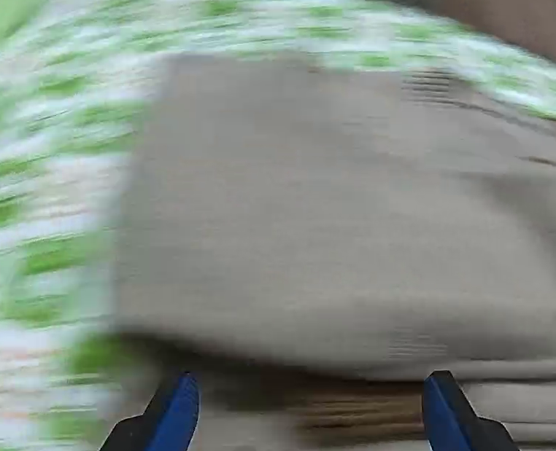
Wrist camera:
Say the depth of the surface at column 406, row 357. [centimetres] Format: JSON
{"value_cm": 15.4}
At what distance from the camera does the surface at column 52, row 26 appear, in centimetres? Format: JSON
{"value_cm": 29.0}
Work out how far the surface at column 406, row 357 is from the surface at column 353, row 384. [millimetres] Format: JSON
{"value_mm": 22}
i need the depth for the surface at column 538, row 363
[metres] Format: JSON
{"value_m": 0.163}
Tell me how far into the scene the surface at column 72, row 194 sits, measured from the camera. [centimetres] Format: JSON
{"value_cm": 20.5}
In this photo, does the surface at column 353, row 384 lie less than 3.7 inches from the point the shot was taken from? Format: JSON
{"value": false}
